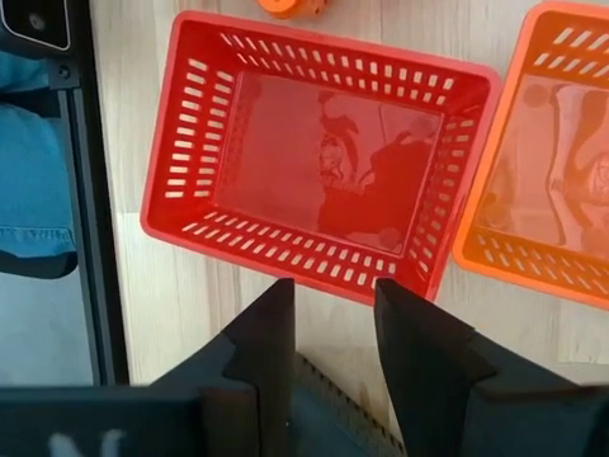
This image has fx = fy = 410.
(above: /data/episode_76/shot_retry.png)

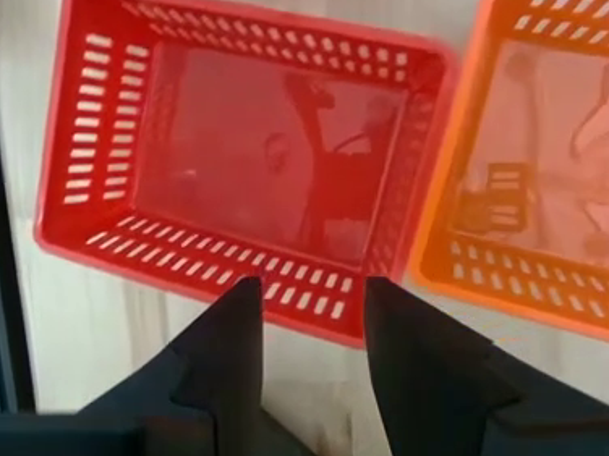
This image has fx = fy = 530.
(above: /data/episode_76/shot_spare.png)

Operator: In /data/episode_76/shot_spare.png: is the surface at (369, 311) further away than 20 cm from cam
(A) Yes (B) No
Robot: B
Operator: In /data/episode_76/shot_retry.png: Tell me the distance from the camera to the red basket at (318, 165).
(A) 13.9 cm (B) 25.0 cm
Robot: B
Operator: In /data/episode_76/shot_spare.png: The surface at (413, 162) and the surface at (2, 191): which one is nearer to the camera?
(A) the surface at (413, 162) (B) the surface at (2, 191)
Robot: A
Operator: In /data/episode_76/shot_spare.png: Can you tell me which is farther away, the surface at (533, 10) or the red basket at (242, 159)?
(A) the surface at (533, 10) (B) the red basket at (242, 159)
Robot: B
